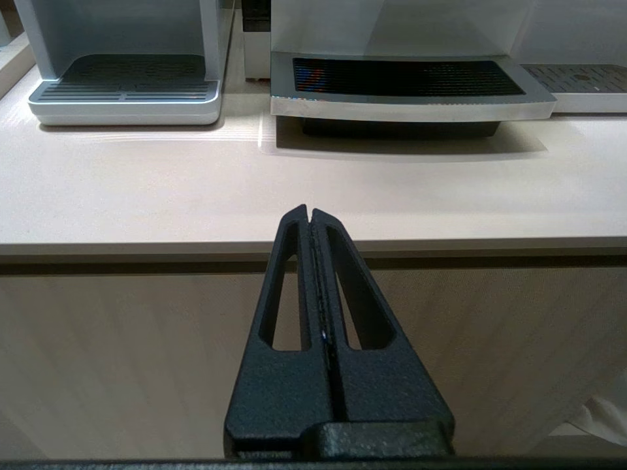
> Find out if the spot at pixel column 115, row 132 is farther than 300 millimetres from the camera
yes
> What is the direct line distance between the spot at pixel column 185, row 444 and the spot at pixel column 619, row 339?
601 millimetres
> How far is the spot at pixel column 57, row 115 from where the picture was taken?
458 millimetres
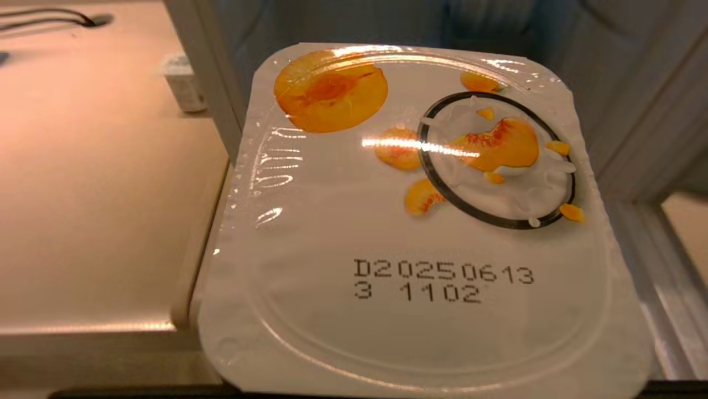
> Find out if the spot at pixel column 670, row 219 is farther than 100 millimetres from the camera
yes
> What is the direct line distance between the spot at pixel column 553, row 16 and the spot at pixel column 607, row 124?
130 millimetres
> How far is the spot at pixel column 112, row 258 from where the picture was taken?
364 millimetres
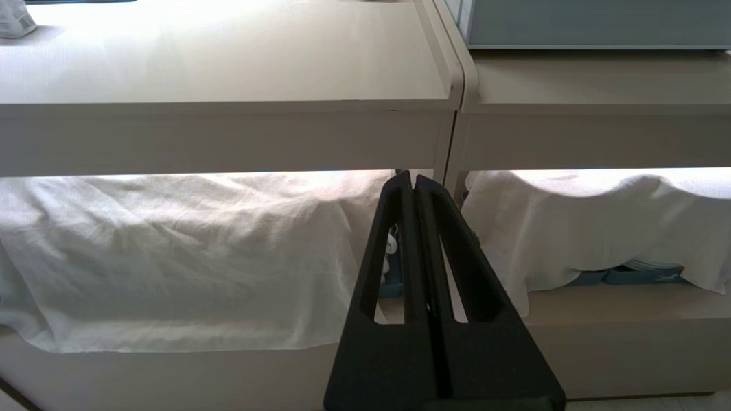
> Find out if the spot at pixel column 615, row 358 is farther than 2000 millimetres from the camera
no
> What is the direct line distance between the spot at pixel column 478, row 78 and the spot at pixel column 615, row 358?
804 millimetres
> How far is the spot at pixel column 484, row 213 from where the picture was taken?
864 millimetres
